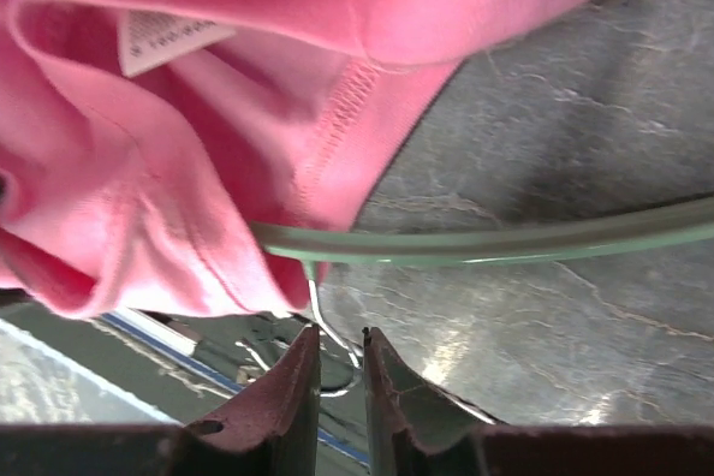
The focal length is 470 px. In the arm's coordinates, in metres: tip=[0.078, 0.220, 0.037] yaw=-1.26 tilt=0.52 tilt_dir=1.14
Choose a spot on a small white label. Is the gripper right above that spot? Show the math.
Small white label: at (153, 39)
Spot straight below the gripper: (373, 296)
Offset right in the picture ≈ -0.048 m
Offset up in the picture ≈ 0.086 m
Picture right, in the arm's axes = (cos(yaw), sin(yaw)) = (cos(-1.26), sin(-1.26)) = (0.306, -0.952)
Picture up, in the arm's axes = (-sin(yaw), cos(yaw)) = (0.952, 0.306)
Move = offset right × picture right + offset up × picture up = -0.048 × (0.306, -0.952) + 0.086 × (0.952, 0.306) = (0.067, 0.072) m
New position = tip + move = (0.078, 0.220) + (0.067, 0.072) = (0.145, 0.292) m
Distance to move = √(0.067² + 0.072²) = 0.098 m
Lined up (within 0.02 m)? 0.098 ≥ 0.02, so no
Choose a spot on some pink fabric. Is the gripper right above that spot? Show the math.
Pink fabric: at (137, 177)
Spot straight below the gripper: (373, 296)
Offset right in the picture ≈ -0.055 m
Offset up in the picture ≈ 0.052 m
Picture right, in the arm's axes = (cos(yaw), sin(yaw)) = (cos(-1.26), sin(-1.26)) = (0.306, -0.952)
Picture up, in the arm's axes = (-sin(yaw), cos(yaw)) = (0.952, 0.306)
Move = offset right × picture right + offset up × picture up = -0.055 × (0.306, -0.952) + 0.052 × (0.952, 0.306) = (0.033, 0.068) m
New position = tip + move = (0.078, 0.220) + (0.033, 0.068) = (0.111, 0.288) m
Distance to move = √(0.033² + 0.068²) = 0.076 m
Lined up (within 0.02 m)? 0.076 ≥ 0.02, so no
